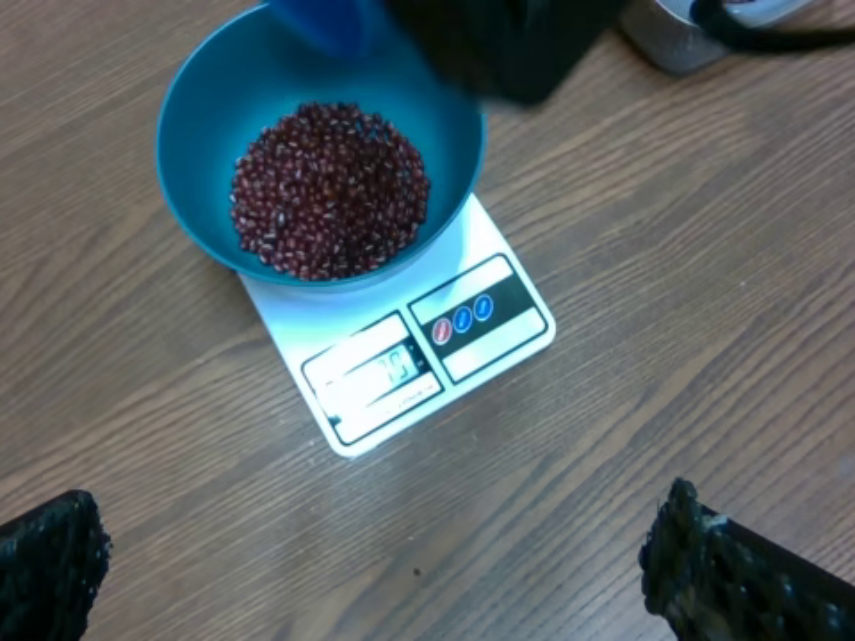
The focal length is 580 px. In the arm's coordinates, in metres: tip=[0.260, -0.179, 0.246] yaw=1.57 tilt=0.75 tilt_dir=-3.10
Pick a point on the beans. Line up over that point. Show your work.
Beans: at (328, 193)
Spot straight below the gripper: (403, 505)
Gap right in the image ≈ -0.042 m
Gap up in the image ≈ 0.172 m
Image right, in the arm's axes = (cos(yaw), sin(yaw)) = (cos(1.57), sin(1.57)) = (0.001, 1.000)
Image up, in the arm's axes = (-sin(yaw), cos(yaw)) = (-1.000, 0.001)
Move = gap right × image right + gap up × image up = -0.042 × (0.001, 1.000) + 0.172 × (-1.000, 0.001) = (-0.172, -0.042) m
Target = tip + move = (0.260, -0.179) + (-0.172, -0.042) = (0.088, -0.221) m
Length of the move = √((-0.172)² + (-0.042)²) = 0.177 m
Lined up before the move (within 0.02 m)? 0.177 ≥ 0.02, so no
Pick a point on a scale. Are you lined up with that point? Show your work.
Scale: at (421, 348)
Spot straight below the gripper: (403, 505)
Gap right in the image ≈ 0.011 m
Gap up in the image ≈ 0.089 m
Image right, in the arm's axes = (cos(yaw), sin(yaw)) = (cos(1.57), sin(1.57)) = (0.001, 1.000)
Image up, in the arm's axes = (-sin(yaw), cos(yaw)) = (-1.000, 0.001)
Move = gap right × image right + gap up × image up = 0.011 × (0.001, 1.000) + 0.089 × (-1.000, 0.001) = (-0.089, 0.011) m
Target = tip + move = (0.260, -0.179) + (-0.089, 0.011) = (0.171, -0.168) m
Length of the move = √((-0.089)² + 0.011²) = 0.090 m
Lined up (within 0.02 m)? 0.090 ≥ 0.02, so no
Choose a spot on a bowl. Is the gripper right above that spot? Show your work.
Bowl: at (200, 123)
Spot straight below the gripper: (403, 505)
Gap right in the image ≈ -0.111 m
Gap up in the image ≈ 0.202 m
Image right, in the arm's axes = (cos(yaw), sin(yaw)) = (cos(1.57), sin(1.57)) = (0.001, 1.000)
Image up, in the arm's axes = (-sin(yaw), cos(yaw)) = (-1.000, 0.001)
Move = gap right × image right + gap up × image up = -0.111 × (0.001, 1.000) + 0.202 × (-1.000, 0.001) = (-0.202, -0.111) m
Target = tip + move = (0.260, -0.179) + (-0.202, -0.111) = (0.058, -0.290) m
Length of the move = √((-0.202)² + (-0.111)²) = 0.230 m
Lined up (within 0.02 m)? 0.230 ≥ 0.02, so no
